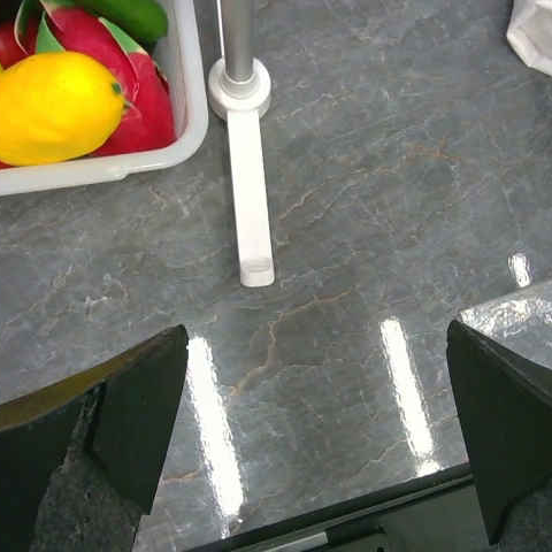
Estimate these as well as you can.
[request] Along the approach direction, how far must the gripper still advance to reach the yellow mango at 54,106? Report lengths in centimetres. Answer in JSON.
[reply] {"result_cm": 15.8}
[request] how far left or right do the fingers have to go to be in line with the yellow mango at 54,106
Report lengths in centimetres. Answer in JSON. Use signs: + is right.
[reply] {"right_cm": -15.0}
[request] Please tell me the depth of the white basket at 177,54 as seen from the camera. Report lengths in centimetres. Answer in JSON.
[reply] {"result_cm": 33.7}
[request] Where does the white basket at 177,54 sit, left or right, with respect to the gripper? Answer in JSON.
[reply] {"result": "left"}
